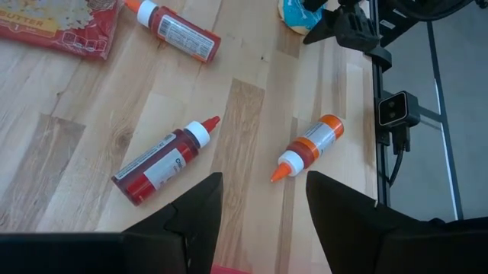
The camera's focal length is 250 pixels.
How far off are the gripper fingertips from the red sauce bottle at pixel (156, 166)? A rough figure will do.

Approximately 143 mm.

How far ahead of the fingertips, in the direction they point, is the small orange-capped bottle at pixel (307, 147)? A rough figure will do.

Approximately 169 mm.

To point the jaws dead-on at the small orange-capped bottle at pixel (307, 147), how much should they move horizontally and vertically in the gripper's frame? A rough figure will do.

Right 61 mm, down 50 mm.

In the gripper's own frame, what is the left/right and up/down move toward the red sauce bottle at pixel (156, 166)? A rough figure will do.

Left 90 mm, down 43 mm.

